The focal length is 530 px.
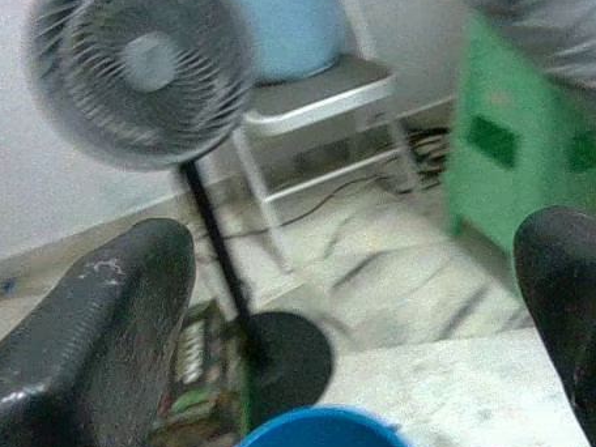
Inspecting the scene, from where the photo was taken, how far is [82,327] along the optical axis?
0.06 metres

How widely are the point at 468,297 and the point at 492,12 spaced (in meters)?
0.61

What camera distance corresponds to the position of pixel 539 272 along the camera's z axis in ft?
0.29

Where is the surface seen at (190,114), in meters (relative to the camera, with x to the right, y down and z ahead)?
(-0.142, -0.145, 0.708)

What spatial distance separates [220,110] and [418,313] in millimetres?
673

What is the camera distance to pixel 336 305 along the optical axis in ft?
4.01

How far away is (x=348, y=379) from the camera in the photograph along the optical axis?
41.35 inches

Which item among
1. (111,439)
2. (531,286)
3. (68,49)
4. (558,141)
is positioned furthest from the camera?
(558,141)

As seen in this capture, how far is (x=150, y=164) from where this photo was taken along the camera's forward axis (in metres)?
0.71

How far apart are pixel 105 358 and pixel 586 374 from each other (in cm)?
6.6

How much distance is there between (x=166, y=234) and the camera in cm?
9.3

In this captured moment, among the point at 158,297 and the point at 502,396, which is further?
the point at 502,396

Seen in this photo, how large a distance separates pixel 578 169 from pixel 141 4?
763mm

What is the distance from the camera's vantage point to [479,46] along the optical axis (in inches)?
38.65

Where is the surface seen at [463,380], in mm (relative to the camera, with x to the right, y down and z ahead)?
(314, 299, 994)

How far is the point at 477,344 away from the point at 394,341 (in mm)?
169

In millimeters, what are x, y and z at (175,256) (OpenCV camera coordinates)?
(-21, 6, 95)

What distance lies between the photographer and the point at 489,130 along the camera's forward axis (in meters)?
1.03

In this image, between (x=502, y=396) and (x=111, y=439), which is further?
(x=502, y=396)

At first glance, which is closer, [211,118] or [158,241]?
[158,241]

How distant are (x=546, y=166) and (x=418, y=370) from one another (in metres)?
0.46

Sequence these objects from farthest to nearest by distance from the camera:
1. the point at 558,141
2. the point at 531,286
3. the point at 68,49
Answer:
the point at 558,141 > the point at 68,49 > the point at 531,286

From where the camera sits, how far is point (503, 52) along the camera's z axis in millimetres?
922
